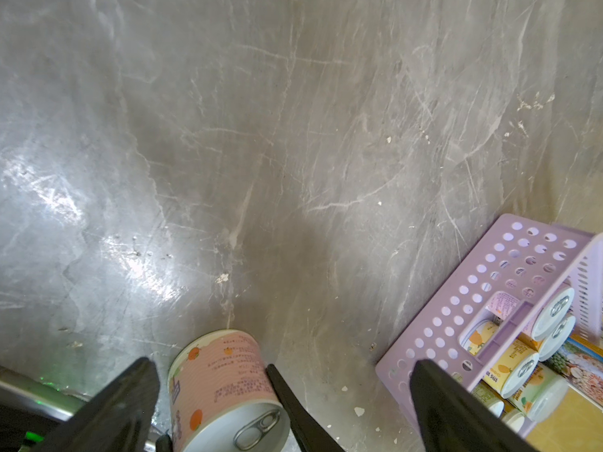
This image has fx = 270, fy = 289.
**Question:** Range to the point at (199,173), in centimeters?
**Answer:** 15.7 cm.

**Question:** If I drew a straight line from the point at (498,320) to the point at (412,330), how long would it be, in centimeters?
**Answer:** 8.3 cm.

**Question:** Depth reading at the point at (463,151), in centimeters?
**Answer:** 26.7 cm.

**Question:** What's the front-to-back distance from the point at (269,155) to the point at (498,320), relative to the camera, in centimeters?
**Answer:** 10.2 cm.

**Question:** Between the point at (201,191) and the point at (90,45), which is further from where the shot was taken?
**Answer:** The point at (201,191).

**Question:** Please report the distance between the lens and the point at (412,330). Report lengths in centimeters.
**Answer:** 32.5 cm.

